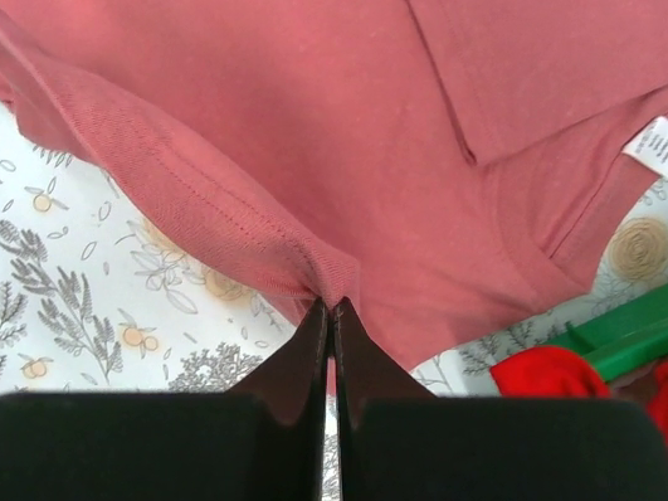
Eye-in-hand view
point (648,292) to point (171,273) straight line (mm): 281
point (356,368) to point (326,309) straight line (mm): 43
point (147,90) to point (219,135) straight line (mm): 43
